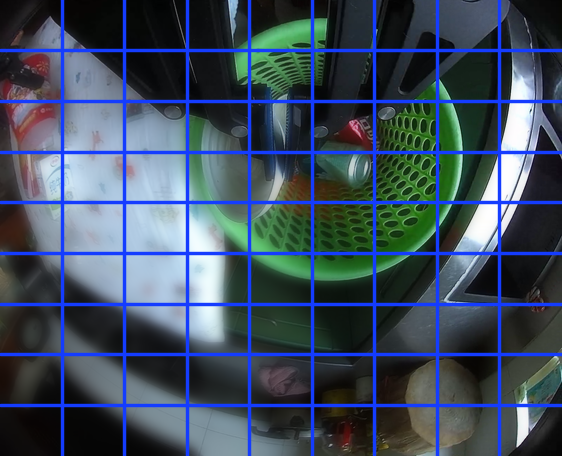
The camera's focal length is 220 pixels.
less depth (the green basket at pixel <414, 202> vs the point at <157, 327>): the green basket at pixel <414, 202>
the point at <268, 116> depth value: 75 millimetres
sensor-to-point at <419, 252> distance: 332 millimetres
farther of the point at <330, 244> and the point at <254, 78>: the point at <330, 244>
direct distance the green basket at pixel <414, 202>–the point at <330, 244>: 121 millimetres
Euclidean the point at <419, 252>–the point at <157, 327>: 658 millimetres
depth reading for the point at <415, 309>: 304 millimetres
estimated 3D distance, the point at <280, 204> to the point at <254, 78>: 183 millimetres
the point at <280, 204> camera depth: 318 millimetres
